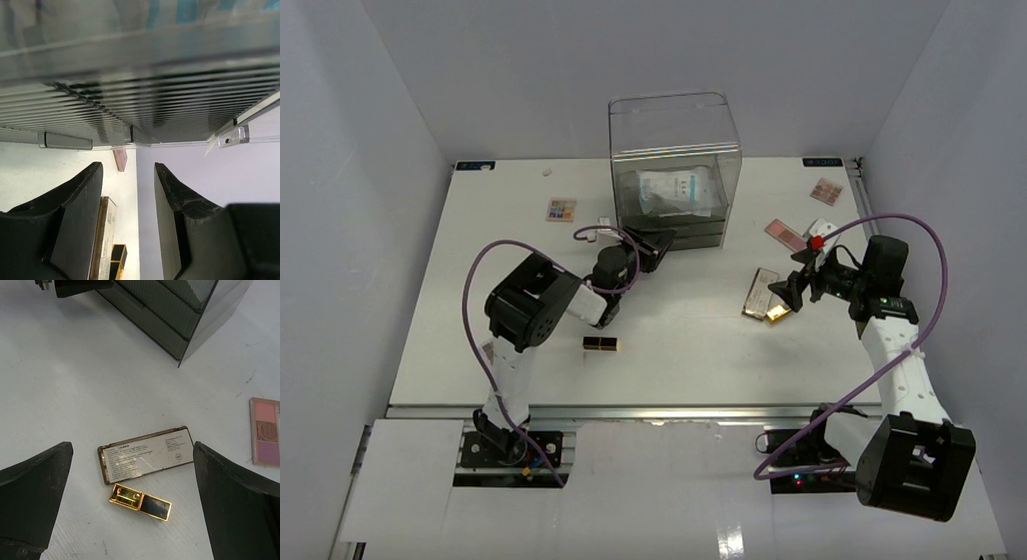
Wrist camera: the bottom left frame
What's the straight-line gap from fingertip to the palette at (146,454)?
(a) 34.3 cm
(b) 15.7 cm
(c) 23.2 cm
b
